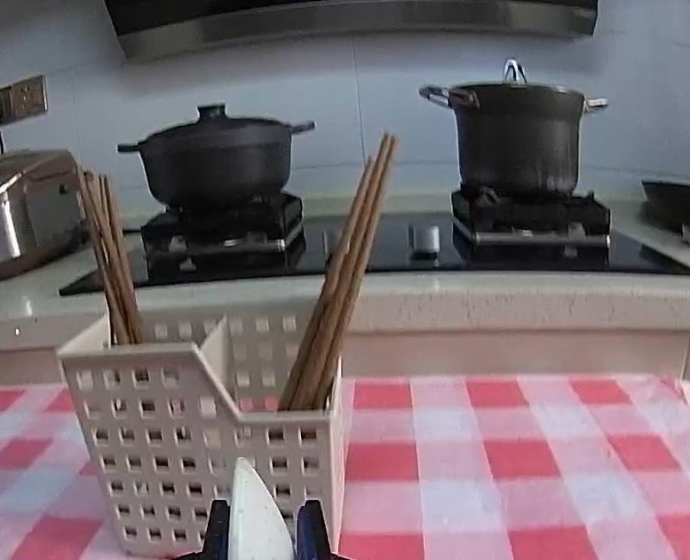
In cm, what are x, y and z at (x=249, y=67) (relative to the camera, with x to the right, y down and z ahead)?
(-17.6, -43.8, 104.9)

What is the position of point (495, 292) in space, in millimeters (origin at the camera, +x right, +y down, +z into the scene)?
(146, 8, 521)

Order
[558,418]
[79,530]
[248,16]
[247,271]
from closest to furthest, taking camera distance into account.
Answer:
[79,530] < [558,418] < [247,271] < [248,16]

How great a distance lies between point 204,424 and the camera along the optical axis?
0.269 metres

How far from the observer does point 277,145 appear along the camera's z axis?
78.1cm

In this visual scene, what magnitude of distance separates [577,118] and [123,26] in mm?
797

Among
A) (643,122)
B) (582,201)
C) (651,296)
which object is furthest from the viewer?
(643,122)

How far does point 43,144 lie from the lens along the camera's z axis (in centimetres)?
109.3

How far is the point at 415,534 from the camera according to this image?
32.3 centimetres

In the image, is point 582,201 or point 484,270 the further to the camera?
point 582,201

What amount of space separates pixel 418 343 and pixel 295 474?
294 millimetres

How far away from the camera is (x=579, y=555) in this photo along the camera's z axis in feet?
0.948

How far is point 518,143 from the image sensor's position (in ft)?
2.362

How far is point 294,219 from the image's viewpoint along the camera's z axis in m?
0.821

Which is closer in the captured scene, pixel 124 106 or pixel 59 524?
pixel 59 524

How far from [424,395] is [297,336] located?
8.87 inches

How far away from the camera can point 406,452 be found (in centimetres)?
42.2

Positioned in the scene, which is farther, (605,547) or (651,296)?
(651,296)

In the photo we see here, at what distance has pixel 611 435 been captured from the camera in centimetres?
42.5

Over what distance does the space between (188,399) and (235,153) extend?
0.533 meters

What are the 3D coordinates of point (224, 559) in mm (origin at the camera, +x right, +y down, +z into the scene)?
(-23, 54, 94)

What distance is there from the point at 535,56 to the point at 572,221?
481mm

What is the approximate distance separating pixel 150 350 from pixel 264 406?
11.2cm
